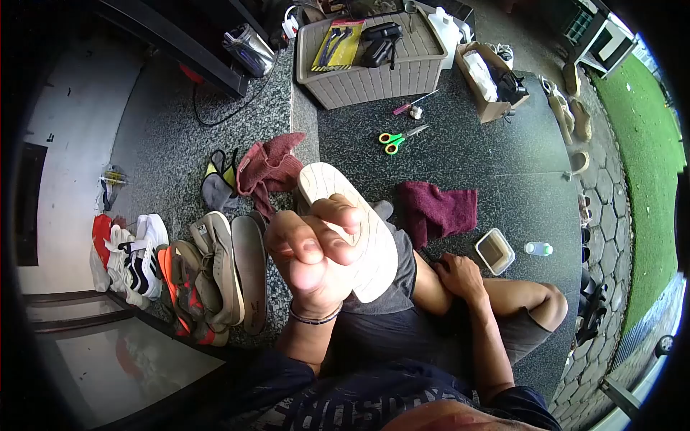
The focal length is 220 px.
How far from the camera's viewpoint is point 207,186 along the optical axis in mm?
464

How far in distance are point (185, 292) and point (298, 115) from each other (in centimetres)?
53.9

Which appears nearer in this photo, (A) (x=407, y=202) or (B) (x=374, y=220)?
(B) (x=374, y=220)

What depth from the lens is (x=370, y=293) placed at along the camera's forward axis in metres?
0.378

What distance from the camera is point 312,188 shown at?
388 mm

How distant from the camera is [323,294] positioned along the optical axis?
0.571 ft

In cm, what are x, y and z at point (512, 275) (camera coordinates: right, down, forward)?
(56.6, 19.0, 62.4)

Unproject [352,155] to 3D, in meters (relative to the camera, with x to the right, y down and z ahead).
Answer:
(-0.004, -0.187, 0.611)

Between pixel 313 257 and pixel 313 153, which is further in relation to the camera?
pixel 313 153

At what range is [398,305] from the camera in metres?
0.407

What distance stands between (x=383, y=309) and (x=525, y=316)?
1.095ft

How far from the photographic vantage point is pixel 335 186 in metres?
0.400

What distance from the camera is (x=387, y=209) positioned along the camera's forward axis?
0.466m

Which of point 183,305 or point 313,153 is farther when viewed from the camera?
point 313,153

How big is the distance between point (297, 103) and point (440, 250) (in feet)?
1.764

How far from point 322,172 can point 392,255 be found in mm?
199

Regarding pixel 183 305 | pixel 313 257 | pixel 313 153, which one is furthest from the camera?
pixel 313 153

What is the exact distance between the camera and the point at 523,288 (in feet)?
1.251

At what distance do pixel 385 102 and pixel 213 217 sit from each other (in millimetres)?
571

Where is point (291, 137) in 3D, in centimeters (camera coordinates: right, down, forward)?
(-13.7, -18.7, 45.3)

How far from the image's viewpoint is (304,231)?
12.5cm

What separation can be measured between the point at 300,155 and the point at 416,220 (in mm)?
321

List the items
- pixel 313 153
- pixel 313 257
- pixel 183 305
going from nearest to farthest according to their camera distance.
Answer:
pixel 313 257
pixel 183 305
pixel 313 153
